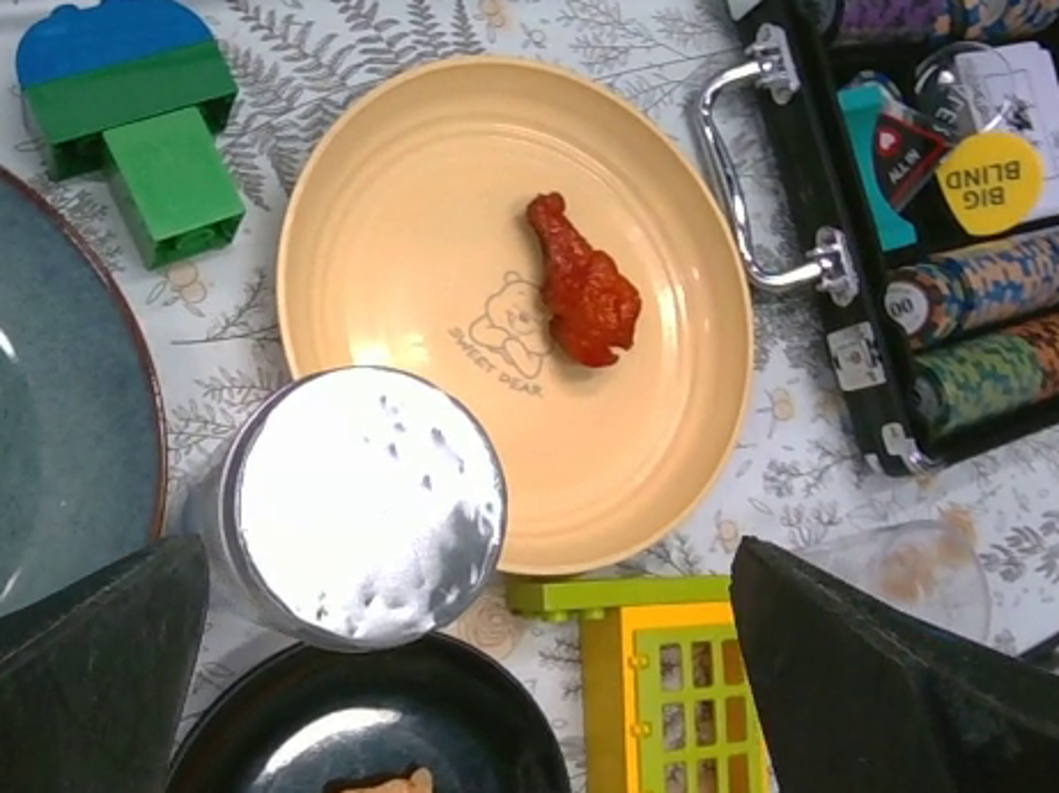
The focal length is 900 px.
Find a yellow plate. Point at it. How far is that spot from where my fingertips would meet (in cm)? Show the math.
Where the fingertips would meet: at (469, 563), depth ≈ 14.9 cm
Yellow plate: at (412, 256), depth ≈ 34.4 cm
Forward = object depth - fingertip depth = 34.4 - 14.9 = 19.5 cm
Right of the fingertips ≈ -2.4 cm
Down from the fingertips ≈ -9.3 cm
Straight-line distance = √(forward² + right² + down²) = √(19.5² + (-2.4)² + (-9.3)²) = 21.7 cm
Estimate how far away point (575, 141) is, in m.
0.373
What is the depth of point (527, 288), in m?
0.363
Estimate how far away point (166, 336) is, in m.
0.311
